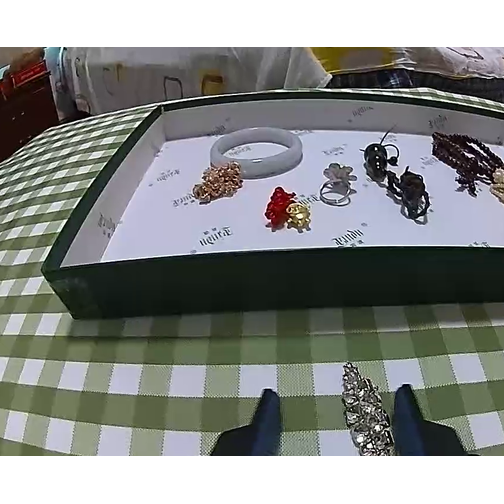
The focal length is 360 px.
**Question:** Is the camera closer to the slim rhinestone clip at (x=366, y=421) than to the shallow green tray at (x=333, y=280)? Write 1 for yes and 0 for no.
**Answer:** 1

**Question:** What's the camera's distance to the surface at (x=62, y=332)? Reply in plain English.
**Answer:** The surface at (x=62, y=332) is at a depth of 6.4 in.

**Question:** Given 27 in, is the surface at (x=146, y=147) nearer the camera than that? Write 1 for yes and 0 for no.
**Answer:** 1

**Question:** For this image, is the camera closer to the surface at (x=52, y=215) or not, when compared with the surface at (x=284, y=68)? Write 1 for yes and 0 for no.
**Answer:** 1

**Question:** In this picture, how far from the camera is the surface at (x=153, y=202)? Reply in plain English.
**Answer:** As far as I can tell, the surface at (x=153, y=202) is 9.3 in from the camera.

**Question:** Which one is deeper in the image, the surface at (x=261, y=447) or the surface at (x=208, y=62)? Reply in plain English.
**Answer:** Between the surface at (x=208, y=62) and the surface at (x=261, y=447), the one lying at greater depth is the surface at (x=208, y=62).

